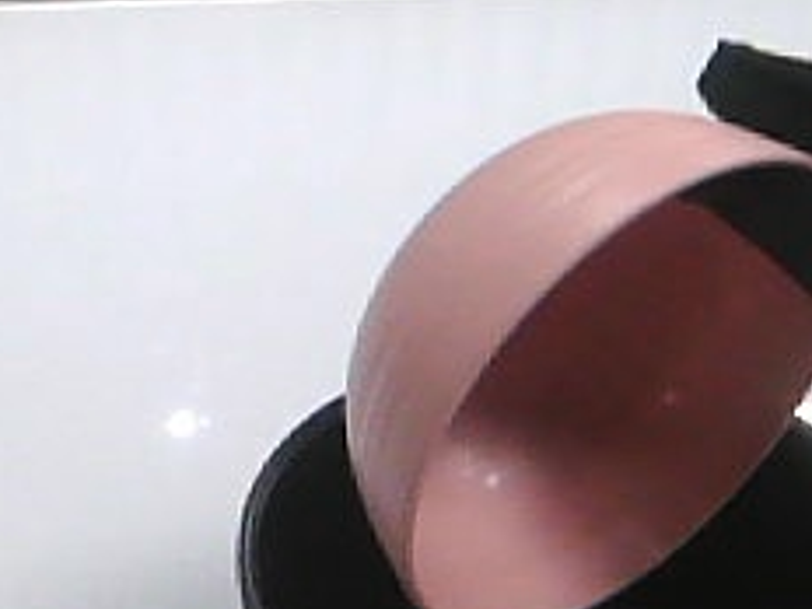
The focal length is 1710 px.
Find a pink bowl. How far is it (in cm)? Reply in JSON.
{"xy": [582, 358], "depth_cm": 42.9}
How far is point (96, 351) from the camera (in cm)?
63.0
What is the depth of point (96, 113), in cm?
80.6
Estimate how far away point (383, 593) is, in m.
0.495
